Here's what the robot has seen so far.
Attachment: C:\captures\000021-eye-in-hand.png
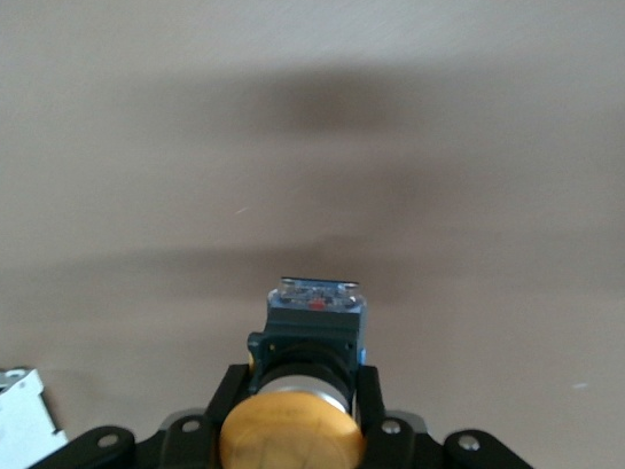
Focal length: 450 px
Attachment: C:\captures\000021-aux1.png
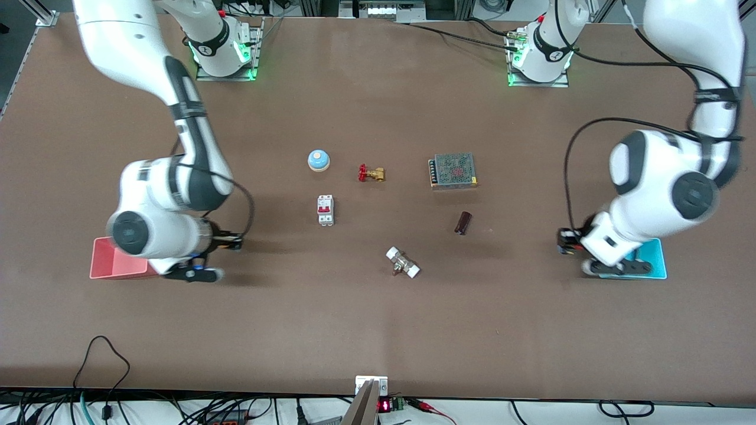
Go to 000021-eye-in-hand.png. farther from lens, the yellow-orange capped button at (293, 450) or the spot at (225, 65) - the spot at (225, 65)
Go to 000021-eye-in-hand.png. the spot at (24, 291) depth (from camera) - 275 mm
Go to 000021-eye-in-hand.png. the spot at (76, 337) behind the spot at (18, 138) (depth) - 44 mm
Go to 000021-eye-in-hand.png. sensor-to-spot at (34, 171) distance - 247 mm
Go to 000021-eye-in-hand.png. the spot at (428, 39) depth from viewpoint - 209 mm
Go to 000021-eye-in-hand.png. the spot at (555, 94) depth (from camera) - 213 mm
